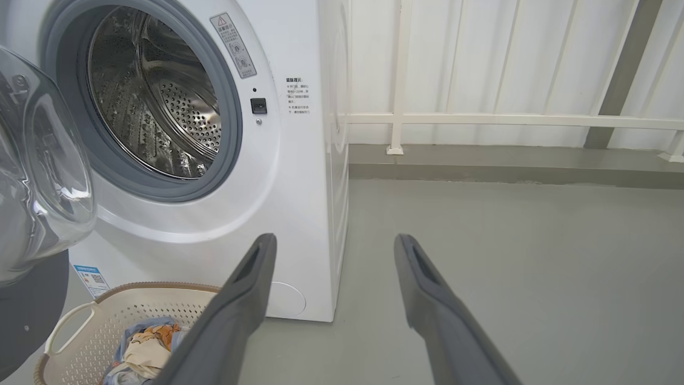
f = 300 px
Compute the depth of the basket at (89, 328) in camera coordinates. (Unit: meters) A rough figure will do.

The depth is 0.48 meters.

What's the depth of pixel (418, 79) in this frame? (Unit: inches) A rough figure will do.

Looks like 45 inches.

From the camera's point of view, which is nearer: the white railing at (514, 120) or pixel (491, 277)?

Pixel (491, 277) is closer.

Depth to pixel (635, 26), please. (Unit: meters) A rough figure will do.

Looks like 0.96 meters.

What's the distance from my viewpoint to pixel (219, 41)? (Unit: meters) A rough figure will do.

It's about 0.37 meters away.

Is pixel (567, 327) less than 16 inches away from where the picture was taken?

Nope.

